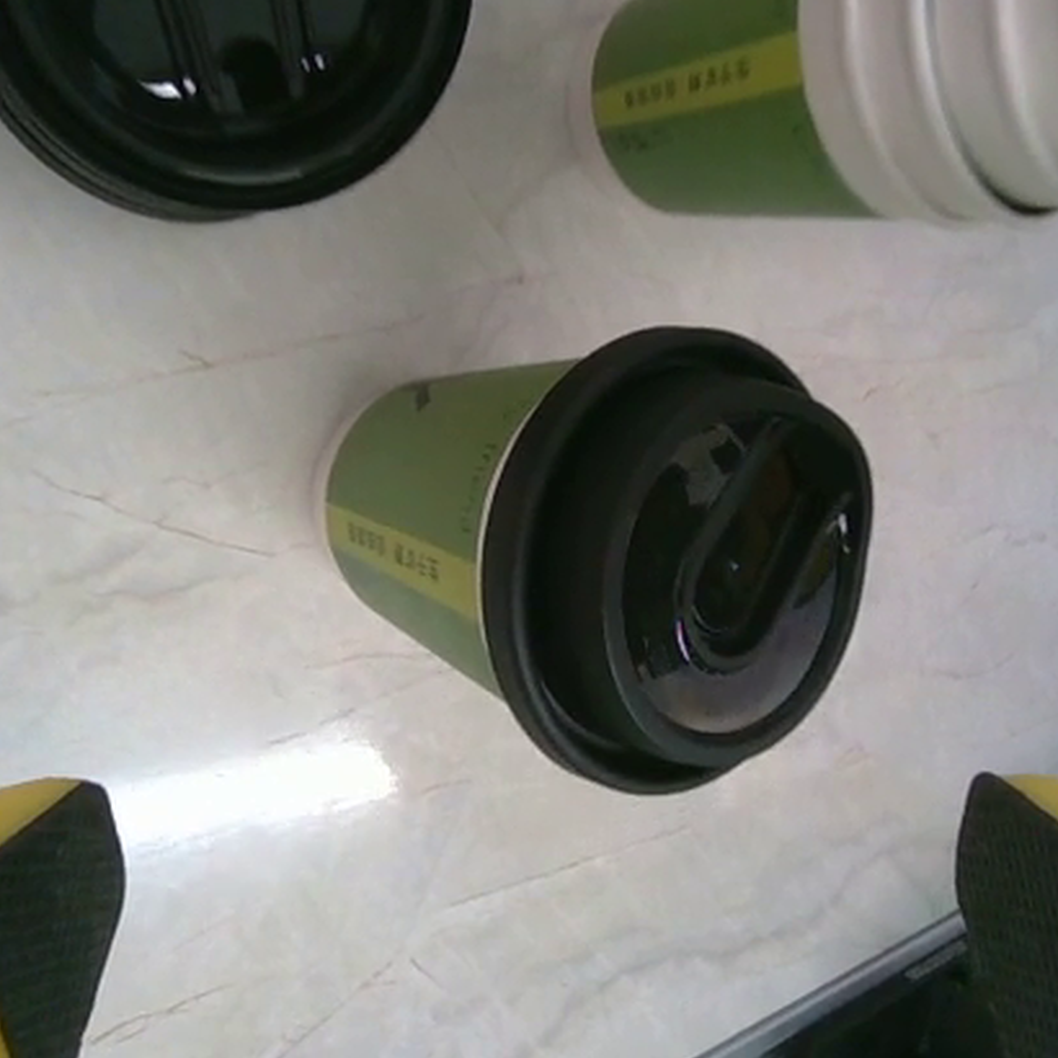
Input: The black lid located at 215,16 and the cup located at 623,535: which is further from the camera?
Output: The black lid
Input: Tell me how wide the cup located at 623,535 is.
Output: 103 millimeters
